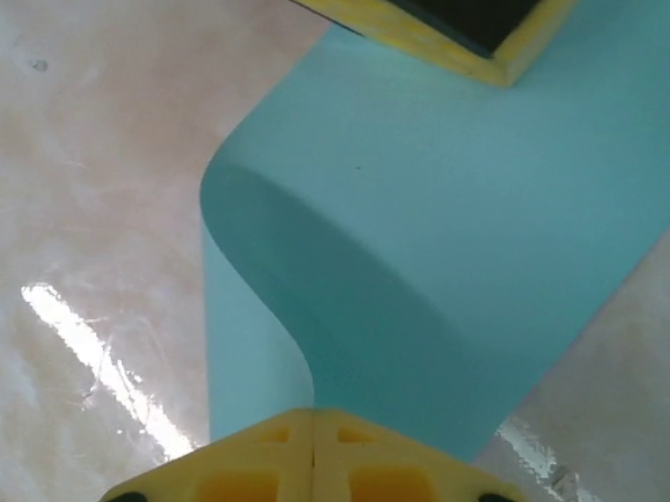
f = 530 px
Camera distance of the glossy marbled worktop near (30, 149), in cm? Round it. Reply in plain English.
From the look of it, the glossy marbled worktop near (30, 149) is 14 cm from the camera.

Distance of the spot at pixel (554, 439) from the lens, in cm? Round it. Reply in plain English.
In camera coordinates, the spot at pixel (554, 439) has a depth of 13 cm.

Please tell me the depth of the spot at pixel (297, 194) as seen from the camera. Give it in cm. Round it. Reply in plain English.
The depth of the spot at pixel (297, 194) is 14 cm.

